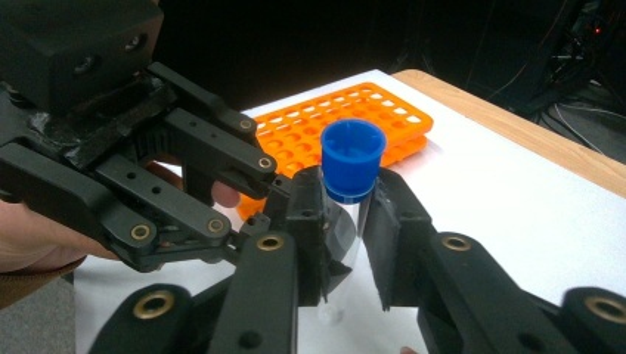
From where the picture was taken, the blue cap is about 68 millimetres away.
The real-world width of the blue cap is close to 13 millimetres.
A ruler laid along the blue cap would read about 21 millimetres.
